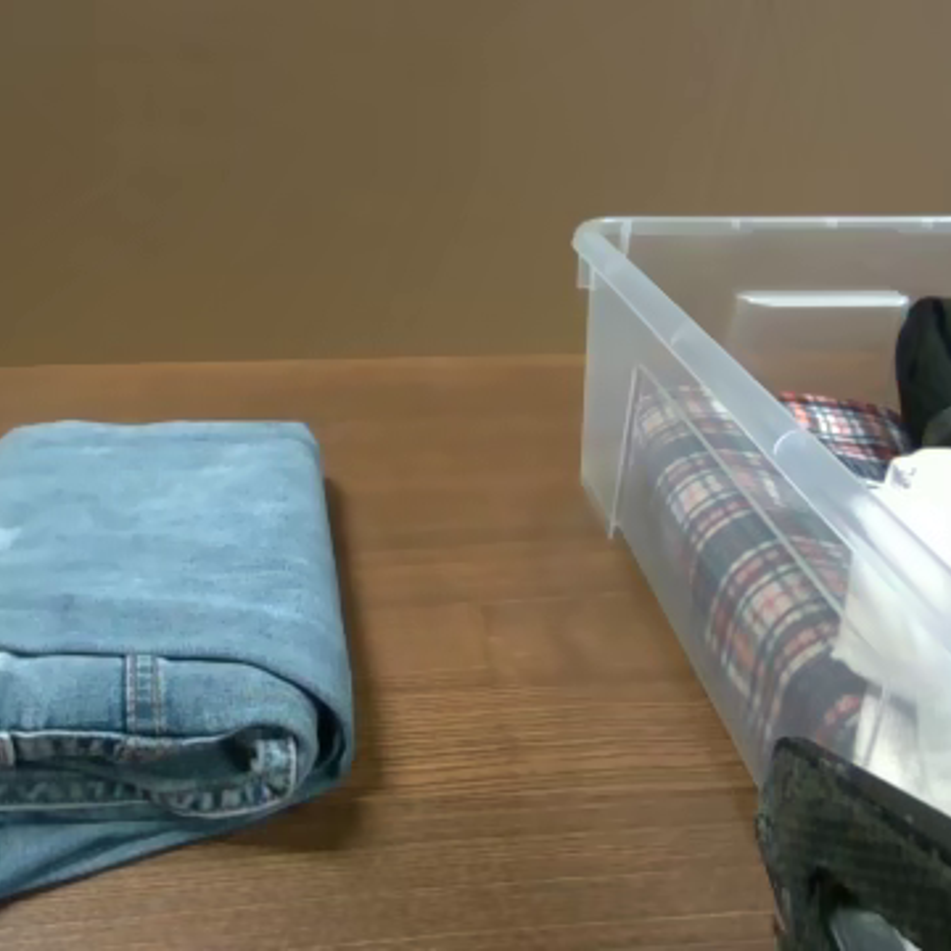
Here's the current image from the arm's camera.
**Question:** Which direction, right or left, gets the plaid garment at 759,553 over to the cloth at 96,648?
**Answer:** left

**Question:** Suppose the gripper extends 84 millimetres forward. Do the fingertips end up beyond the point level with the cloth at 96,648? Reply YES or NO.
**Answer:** NO

